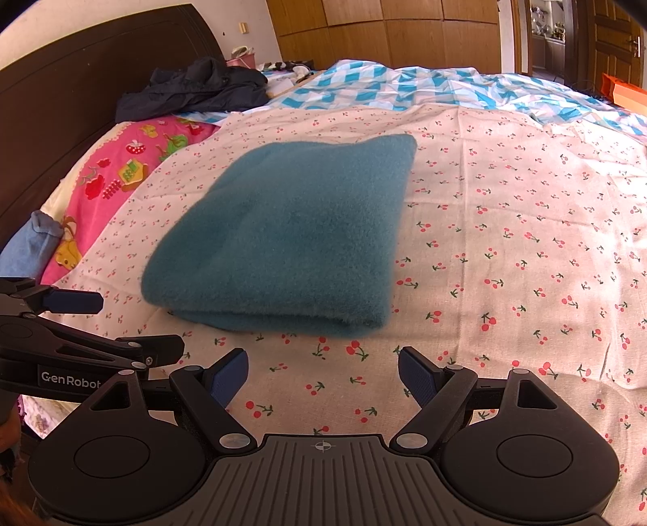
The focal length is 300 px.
| sensor-to-point at 402,271 distance (mm) | 265 |
| camera depth of the point at 488,90 (mm) | 603 |
| direct distance the point at 488,90–the point at 92,328 (mm) | 980 |
| the point at 97,272 depth value (mm) | 375 |
| direct distance the point at 328,410–the point at 402,271 (mm) | 139 |
| the point at 268,64 range from camera (mm) | 1446 |
